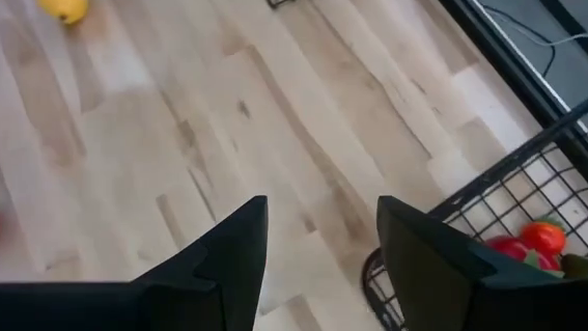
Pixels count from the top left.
What's the distance between the surface at (14, 278) and the surface at (117, 60)?
approximately 25.0 cm
Between the surface at (32, 49) and the surface at (579, 35), what's closest to the camera?
the surface at (32, 49)
Quick one: depth of the surface at (14, 278)?
approximately 33.3 cm
How far would I have to move to get from the surface at (32, 49) to the surface at (463, 86) in a straight line?
approximately 50.6 cm
